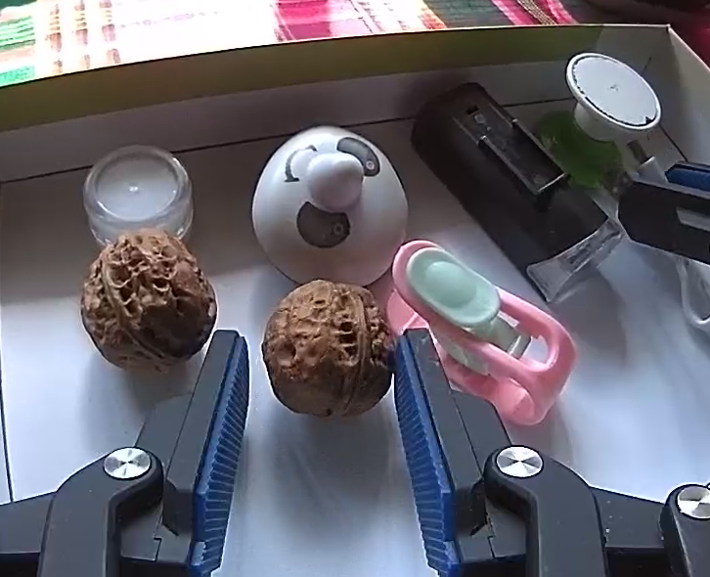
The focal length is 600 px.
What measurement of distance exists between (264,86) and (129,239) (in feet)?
0.20

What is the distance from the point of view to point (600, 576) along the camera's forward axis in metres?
0.06

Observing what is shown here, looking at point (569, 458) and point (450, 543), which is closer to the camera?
point (450, 543)

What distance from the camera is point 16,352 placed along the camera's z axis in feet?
0.42

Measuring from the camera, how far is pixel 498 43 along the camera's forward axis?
0.569 feet

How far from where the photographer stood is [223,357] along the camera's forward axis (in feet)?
0.36

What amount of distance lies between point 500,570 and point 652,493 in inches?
3.50

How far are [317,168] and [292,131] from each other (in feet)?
0.12

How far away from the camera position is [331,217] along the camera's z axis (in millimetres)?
143

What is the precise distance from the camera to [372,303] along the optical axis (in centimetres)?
13.0

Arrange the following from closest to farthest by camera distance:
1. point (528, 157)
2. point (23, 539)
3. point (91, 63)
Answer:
point (23, 539) < point (528, 157) < point (91, 63)

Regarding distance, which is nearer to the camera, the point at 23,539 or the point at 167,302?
the point at 23,539

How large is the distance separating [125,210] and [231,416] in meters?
0.06

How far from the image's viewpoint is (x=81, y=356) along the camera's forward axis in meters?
0.13

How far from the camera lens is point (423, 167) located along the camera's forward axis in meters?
0.18

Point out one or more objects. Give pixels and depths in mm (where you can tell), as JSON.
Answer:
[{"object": "glossy white dome-shaped toy", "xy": [329, 204], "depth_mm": 142}, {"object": "small clear round jar", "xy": [138, 195]}, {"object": "shallow box", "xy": [281, 87], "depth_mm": 159}, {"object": "round white disc", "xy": [613, 92], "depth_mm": 168}, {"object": "pink plastic clip", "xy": [491, 332], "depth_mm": 131}, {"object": "wrinkled brown walnut", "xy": [329, 346], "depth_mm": 117}]

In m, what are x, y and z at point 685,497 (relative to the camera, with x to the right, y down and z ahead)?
(0.046, 0.031, 0.072)

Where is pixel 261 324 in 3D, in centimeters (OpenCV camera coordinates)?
(-2.2, 0.9, 14.5)
